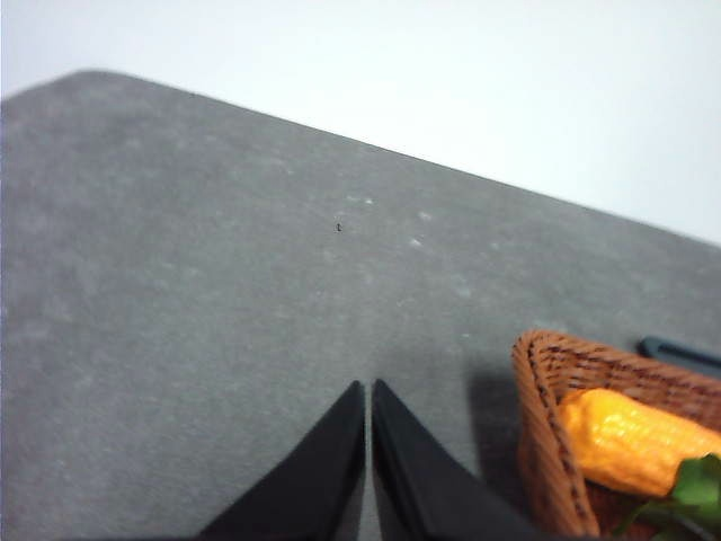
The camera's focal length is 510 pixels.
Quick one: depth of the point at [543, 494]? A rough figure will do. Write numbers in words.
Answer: nine inches
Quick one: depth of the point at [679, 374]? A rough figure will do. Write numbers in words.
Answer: twelve inches
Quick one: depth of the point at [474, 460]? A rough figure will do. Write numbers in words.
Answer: twelve inches
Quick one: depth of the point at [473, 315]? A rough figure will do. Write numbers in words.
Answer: seventeen inches
